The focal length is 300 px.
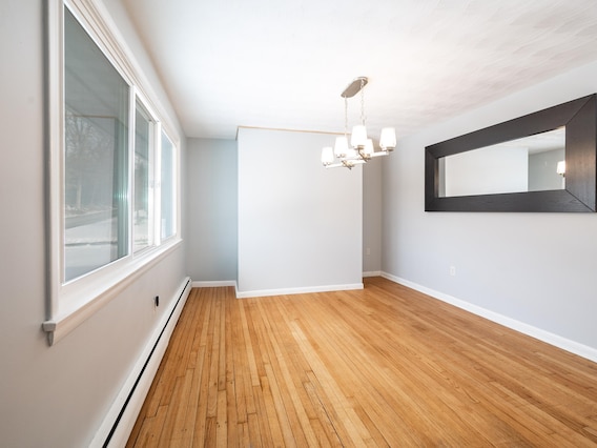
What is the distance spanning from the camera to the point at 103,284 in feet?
4.90

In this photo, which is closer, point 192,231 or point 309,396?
point 309,396

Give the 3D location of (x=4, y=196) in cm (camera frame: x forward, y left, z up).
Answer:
(81, 79, 7)

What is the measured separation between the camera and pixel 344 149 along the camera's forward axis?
9.07ft

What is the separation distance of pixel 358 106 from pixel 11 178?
3217mm

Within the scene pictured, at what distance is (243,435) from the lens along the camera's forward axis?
63.8 inches

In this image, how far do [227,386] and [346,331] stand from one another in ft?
4.50

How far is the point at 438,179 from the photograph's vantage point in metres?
4.16

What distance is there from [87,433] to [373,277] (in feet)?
15.9

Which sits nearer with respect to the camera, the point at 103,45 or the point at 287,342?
the point at 103,45

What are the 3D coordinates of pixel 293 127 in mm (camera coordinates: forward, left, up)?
(4240, 65, 1369)

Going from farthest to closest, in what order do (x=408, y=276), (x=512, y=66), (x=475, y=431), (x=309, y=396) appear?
(x=408, y=276)
(x=512, y=66)
(x=309, y=396)
(x=475, y=431)

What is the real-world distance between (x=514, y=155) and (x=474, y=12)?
1.86 meters

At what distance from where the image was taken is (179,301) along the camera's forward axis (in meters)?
3.63

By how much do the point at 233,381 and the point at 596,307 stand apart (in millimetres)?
2987

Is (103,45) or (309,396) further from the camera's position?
(309,396)

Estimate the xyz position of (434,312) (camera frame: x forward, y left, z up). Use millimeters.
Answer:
(3591, -1658, -1082)

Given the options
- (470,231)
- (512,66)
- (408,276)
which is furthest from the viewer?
(408,276)

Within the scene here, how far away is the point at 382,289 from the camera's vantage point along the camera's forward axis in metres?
4.67

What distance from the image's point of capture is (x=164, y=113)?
298cm

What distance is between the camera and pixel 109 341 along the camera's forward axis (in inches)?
61.7

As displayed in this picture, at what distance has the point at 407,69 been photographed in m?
2.54

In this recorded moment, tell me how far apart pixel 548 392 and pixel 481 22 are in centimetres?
249
